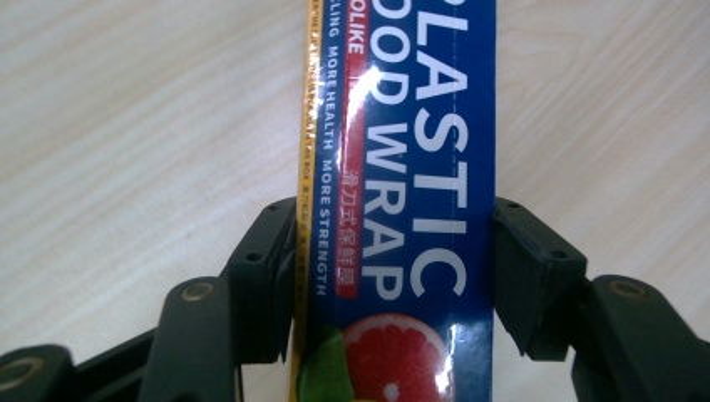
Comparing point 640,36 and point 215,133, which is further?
point 640,36

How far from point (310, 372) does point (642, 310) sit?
0.208 ft

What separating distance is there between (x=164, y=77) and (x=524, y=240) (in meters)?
0.133

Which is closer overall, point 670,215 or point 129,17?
point 129,17

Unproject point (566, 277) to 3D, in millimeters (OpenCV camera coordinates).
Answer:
(41, 15, 70)

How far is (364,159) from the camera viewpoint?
0.284 feet

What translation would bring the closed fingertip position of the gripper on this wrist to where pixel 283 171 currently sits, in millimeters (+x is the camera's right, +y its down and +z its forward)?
(-37, -19, 25)

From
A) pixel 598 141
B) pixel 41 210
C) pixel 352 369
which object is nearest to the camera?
pixel 352 369

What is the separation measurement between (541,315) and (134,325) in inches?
5.08

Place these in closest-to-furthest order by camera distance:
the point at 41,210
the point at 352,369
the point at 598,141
the point at 352,369, the point at 41,210, the point at 598,141

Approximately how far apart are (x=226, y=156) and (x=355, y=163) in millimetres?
69

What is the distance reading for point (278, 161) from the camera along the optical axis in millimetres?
139

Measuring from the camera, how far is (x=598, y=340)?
0.063 metres

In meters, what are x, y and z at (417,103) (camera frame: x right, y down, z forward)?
(0.016, -0.025, 0.091)

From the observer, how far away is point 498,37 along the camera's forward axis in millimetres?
156

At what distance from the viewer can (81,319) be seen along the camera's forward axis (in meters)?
0.125

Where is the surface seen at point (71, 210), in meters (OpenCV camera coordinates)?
(-0.100, 0.003, 0.126)

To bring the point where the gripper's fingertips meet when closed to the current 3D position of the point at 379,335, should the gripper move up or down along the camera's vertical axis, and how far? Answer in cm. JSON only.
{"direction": "down", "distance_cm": 2.2}

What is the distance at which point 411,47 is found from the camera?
93mm

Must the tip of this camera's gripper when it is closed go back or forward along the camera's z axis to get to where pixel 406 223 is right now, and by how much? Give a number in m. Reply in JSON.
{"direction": "back", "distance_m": 0.028}

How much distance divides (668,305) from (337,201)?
66mm

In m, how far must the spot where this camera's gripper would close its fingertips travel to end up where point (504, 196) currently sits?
0.066

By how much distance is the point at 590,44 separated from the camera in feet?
0.533

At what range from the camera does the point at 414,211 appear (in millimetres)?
87

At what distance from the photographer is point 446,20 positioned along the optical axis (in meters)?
0.097

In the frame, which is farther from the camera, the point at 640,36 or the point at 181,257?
the point at 640,36

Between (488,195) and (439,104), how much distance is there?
0.085 ft
